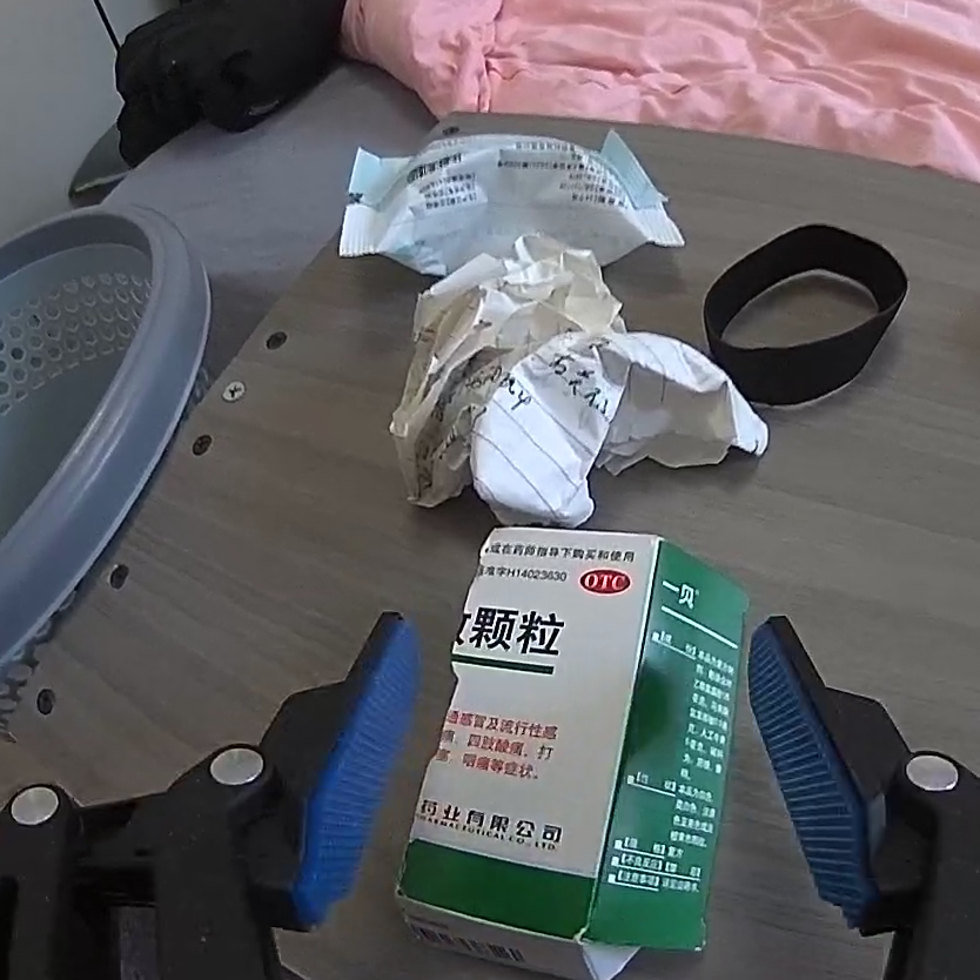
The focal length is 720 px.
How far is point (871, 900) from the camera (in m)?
0.06
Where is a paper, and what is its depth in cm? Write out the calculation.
Position in the image: (532, 389)
Edge pixels: (396, 443), (665, 336)
Span in the image = sqrt((665 - 396)**2 + (443 - 336)**2) = 289 px
Actual span ~ 6.7 cm
Depth = focal length * actual span / span in the image = 720 * 6.7 / 289 = 16.7 cm
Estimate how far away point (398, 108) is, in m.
0.60
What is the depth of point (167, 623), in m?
0.17
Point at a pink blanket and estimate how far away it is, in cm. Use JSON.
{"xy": [977, 13], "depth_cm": 49.8}
